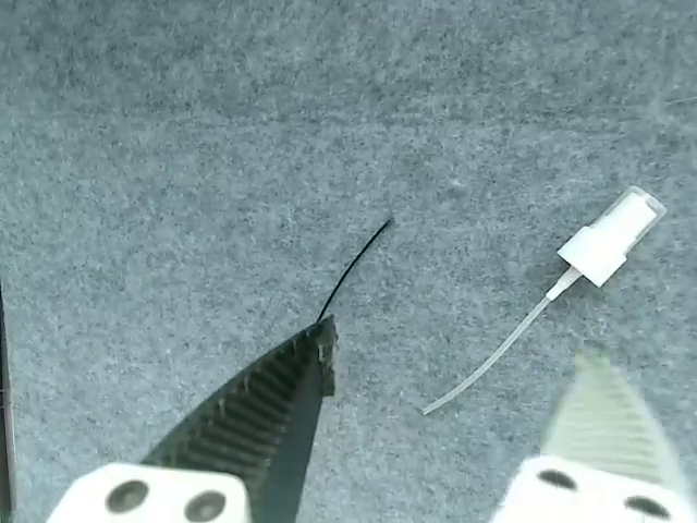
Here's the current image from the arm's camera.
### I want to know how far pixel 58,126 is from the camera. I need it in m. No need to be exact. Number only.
0.30

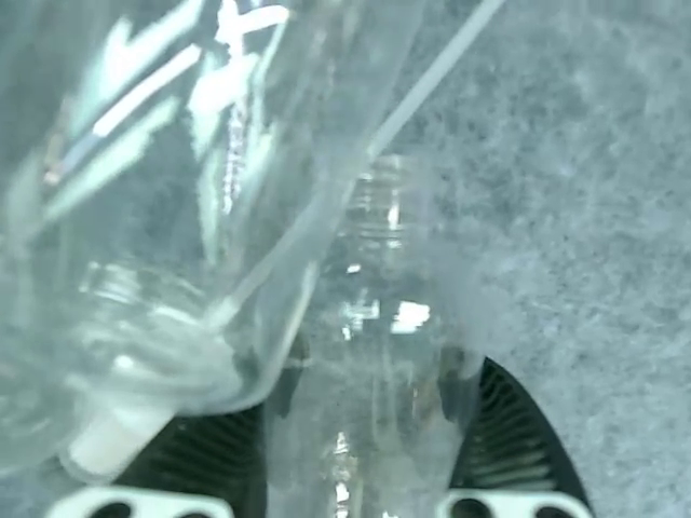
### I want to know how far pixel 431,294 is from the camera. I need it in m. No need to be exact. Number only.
0.12

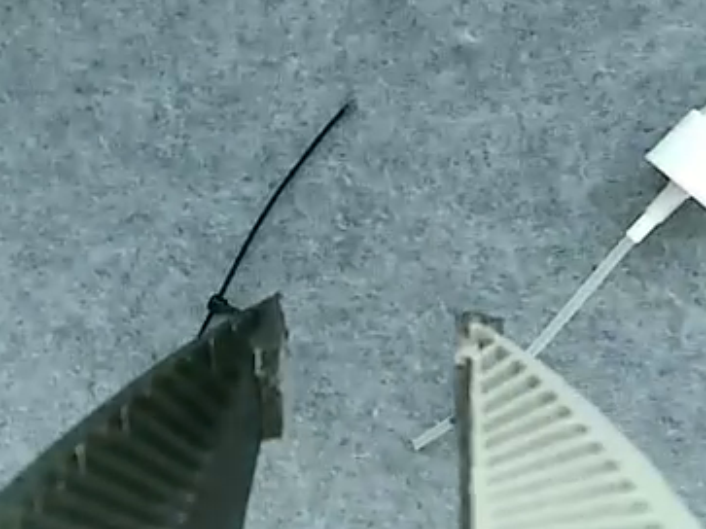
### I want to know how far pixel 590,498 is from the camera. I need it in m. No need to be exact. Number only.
0.09

